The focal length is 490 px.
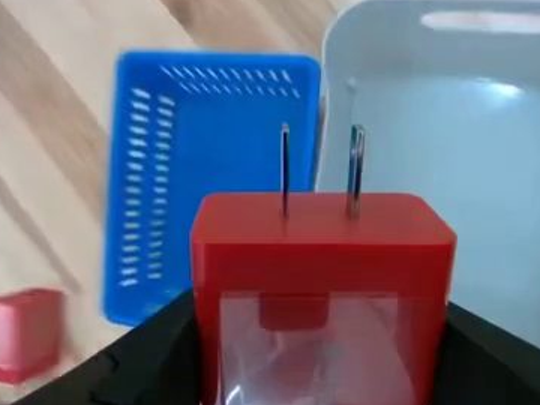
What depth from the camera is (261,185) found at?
0.31 metres

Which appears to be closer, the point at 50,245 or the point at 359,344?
the point at 359,344

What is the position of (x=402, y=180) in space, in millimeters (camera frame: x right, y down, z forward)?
(78, -12, 286)

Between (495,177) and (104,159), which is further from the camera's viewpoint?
(104,159)

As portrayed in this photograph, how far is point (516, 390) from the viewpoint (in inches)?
2.61

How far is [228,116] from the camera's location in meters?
0.31

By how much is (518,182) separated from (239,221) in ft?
0.76

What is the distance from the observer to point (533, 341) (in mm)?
269

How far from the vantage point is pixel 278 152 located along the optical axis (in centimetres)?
30.4

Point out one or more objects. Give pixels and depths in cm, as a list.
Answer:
- red plug charger (321, 281): 8.1 cm

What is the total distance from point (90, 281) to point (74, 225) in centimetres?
4.2

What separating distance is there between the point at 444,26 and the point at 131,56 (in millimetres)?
160

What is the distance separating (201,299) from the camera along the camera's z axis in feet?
0.27

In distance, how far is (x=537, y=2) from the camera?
0.19 meters

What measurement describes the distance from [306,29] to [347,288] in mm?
249

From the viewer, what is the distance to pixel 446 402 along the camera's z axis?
0.09 metres

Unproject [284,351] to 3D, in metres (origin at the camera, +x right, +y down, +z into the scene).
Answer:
(0.003, 0.027, 0.085)

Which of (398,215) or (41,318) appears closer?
(398,215)
